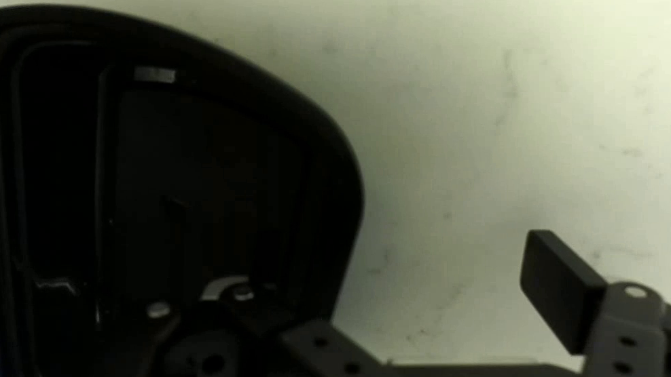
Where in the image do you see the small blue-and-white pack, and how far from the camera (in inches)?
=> I'd need a view that shows the small blue-and-white pack, and this one doesn't.
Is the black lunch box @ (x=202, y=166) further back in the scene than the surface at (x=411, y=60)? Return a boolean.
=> true
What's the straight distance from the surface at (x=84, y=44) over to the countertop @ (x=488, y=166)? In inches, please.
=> Around 6.0 inches.
